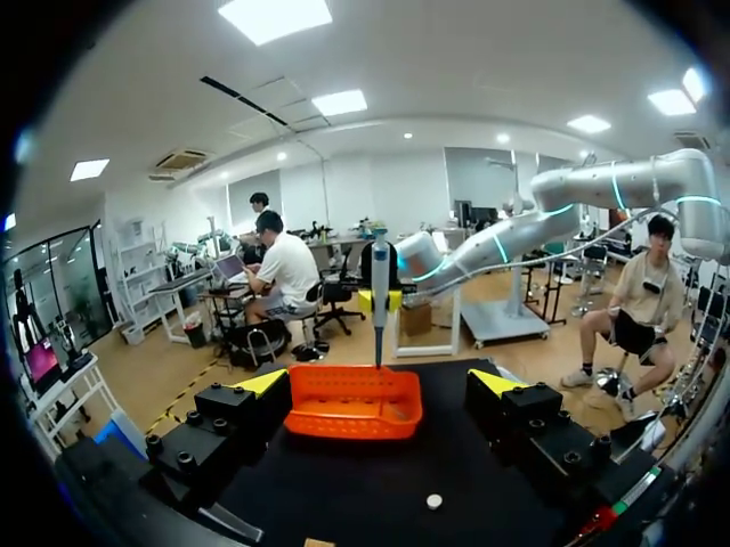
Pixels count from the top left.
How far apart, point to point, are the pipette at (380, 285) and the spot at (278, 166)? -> I get 559 centimetres.
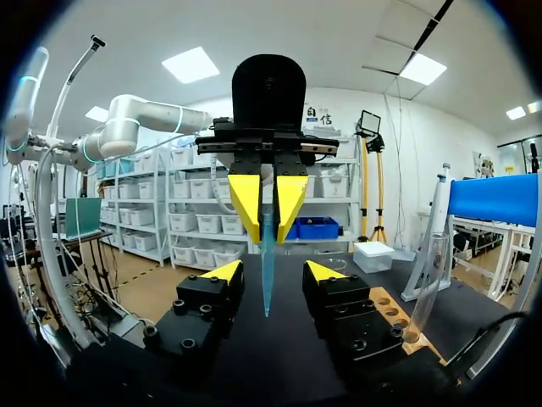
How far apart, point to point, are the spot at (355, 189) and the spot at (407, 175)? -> I get 105 centimetres.
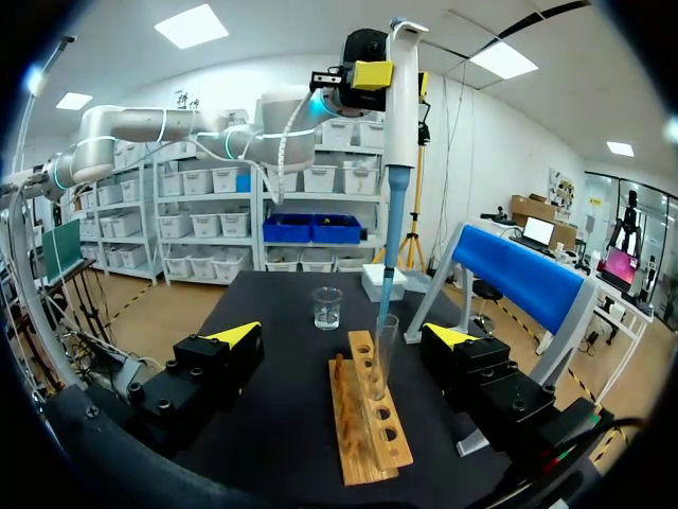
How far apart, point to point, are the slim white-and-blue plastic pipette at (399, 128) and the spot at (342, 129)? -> I get 184 centimetres.
